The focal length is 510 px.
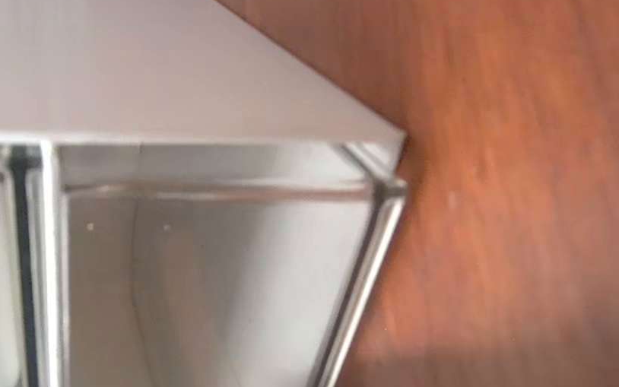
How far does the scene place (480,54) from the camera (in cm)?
6.0

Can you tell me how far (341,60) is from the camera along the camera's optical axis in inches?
3.22

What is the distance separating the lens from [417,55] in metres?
0.07

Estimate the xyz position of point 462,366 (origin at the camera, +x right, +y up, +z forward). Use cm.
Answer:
(1.6, -1.8, 6.1)

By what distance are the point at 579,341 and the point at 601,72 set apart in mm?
21

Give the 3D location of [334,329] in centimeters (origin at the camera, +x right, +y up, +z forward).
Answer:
(0.3, -2.1, 8.6)

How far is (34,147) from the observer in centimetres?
5.6

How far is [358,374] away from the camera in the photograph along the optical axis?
80 mm

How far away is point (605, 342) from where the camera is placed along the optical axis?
4.9 centimetres

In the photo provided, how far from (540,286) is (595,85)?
1.7cm

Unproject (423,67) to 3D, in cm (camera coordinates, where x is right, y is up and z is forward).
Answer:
(1.2, 1.3, 6.7)

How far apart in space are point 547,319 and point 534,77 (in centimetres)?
2.1

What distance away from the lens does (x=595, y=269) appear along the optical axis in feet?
0.16

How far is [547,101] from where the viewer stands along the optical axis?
0.177 ft

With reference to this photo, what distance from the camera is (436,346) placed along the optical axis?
0.07m

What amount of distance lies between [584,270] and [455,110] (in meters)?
0.02
